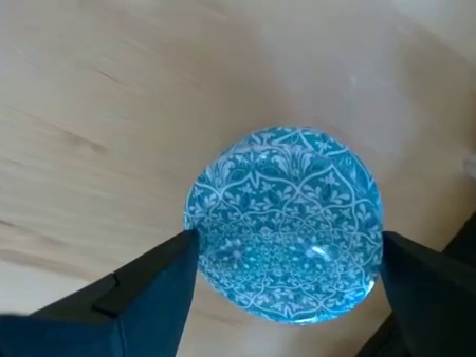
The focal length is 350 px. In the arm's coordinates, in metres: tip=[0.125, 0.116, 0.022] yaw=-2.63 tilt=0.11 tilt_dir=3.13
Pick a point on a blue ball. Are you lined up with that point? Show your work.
Blue ball: at (284, 224)
Where the gripper would land: (293, 247)
Error right in the image ≈ -0.004 m
Error up in the image ≈ 0.013 m
Image right, in the arm's axes = (cos(yaw), sin(yaw)) = (cos(-2.63), sin(-2.63)) = (-0.872, -0.490)
Image up, in the arm's axes = (-sin(yaw), cos(yaw)) = (0.490, -0.872)
Move = error right × image right + error up × image up = -0.004 × (-0.872, -0.490) + 0.013 × (0.490, -0.872) = (0.010, -0.009) m
Goal = tip + move = (0.125, 0.116) + (0.010, -0.009) = (0.135, 0.107) m
Length of the move = √(0.010² + (-0.009)²) = 0.013 m
Lined up (within 0.02 m)? 0.013 < 0.02, so yes
